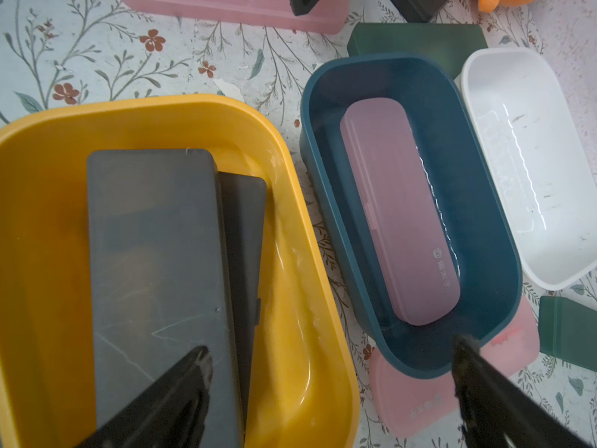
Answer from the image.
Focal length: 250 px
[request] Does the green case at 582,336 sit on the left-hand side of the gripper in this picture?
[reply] No
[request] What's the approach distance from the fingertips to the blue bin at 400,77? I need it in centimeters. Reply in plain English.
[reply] In the pointing direction, the distance still to close between the jaws and the blue bin at 400,77 is 22.3 cm.
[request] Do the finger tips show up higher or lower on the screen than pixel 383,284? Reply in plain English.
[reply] In the camera image, the finger tips appear lower than pixel 383,284.
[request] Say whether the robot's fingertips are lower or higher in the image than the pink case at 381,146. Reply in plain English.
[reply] The robot's fingertips are lower in the image.
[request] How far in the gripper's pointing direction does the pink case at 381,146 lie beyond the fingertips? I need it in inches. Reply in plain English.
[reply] Ignoring sideways offset, the pink case at 381,146 is ahead of the fingertips along the approach axis by 7.8 in.
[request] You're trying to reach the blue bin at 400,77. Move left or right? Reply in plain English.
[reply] To bring the tool in line with the blue bin at 400,77, nudge it right.
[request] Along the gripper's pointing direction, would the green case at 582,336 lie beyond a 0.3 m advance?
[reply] No
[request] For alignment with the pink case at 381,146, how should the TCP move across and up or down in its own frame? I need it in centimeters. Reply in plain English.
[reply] The alignment correction needed for the pink case at 381,146 in the end effector's frame is 4.8 cm to the right and 3.5 cm up.
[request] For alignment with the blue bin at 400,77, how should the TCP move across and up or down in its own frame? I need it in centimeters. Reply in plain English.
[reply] The alignment correction needed for the blue bin at 400,77 in the tool frame is 6.7 cm to the right and 9.5 cm up.
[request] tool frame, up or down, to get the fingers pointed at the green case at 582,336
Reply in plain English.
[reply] To aim directly at the green case at 582,336, the end effector must shift, in its own frame, down.
